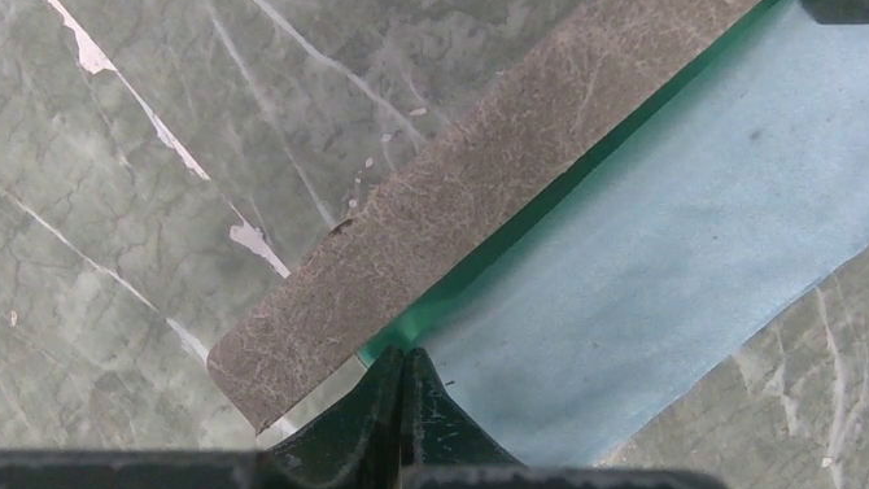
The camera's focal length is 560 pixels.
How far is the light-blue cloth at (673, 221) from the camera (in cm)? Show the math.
Physical size ≈ 6.3 cm
Edges: (614, 154), (764, 324)
Size in the image = √((764 - 614)² + (324 - 154)²) = 227 px
Depth = focal length × physical size / size in the image = 560 × 6.3 / 227 = 15.5 cm
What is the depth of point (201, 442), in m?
0.190
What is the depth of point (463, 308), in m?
0.159
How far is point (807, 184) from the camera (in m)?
0.144
